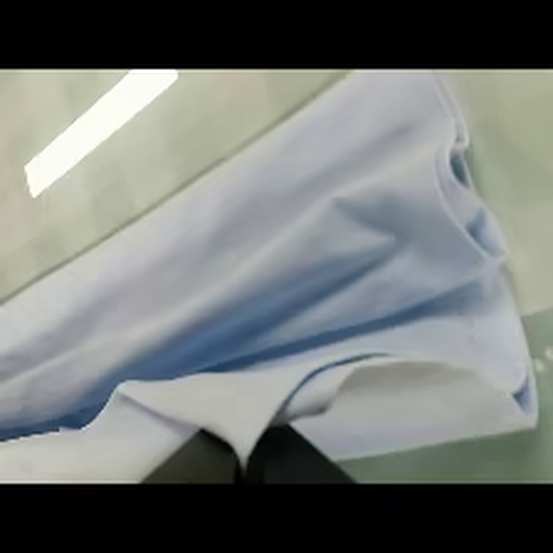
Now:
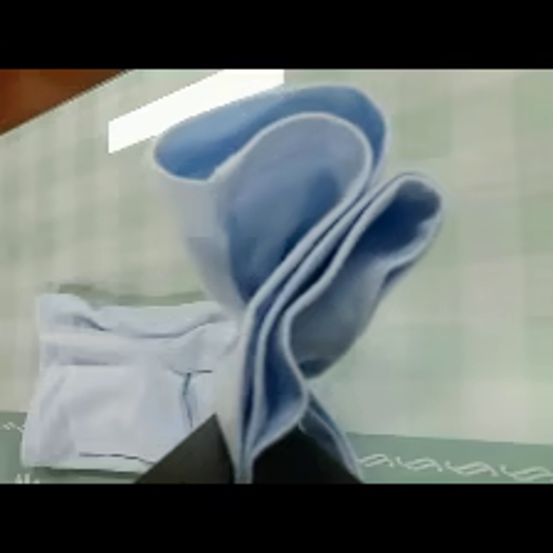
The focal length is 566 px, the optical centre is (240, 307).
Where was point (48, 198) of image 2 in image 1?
out of view
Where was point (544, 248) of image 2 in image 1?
[311, 140]
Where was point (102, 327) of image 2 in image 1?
out of view
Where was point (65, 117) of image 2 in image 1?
out of view
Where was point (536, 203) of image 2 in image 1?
[290, 91]
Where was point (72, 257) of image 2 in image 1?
out of view
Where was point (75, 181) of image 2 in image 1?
out of view
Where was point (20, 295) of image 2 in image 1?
out of view
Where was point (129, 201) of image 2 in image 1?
out of view
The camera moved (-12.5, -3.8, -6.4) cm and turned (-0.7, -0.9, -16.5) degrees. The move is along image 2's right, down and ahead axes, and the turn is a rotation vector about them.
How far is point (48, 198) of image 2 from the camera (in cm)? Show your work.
Same point in image 1: out of view, so can't triangulate
Depth by eye ≈ 70.2 cm
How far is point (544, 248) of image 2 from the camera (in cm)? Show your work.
Same point in image 1: (311, 140)
Lens distortion: small
Corrected for the turn = (311, 140) rotated by (0.7, 0.9, 16.5) degrees = (366, 161)
Parallax in x = 366 - 544 = -178 px
Pixels from centre = 366 - 240 = 126 px
Depth = (focal length · move right - pixels from centre · move ahead) / parallax = (566 · (-12.5) - 126 · (-6.4)) / (-178) = (-7075 - (-806.4)) / (-178) = -6268.6 / (-178) = 35.2 cm
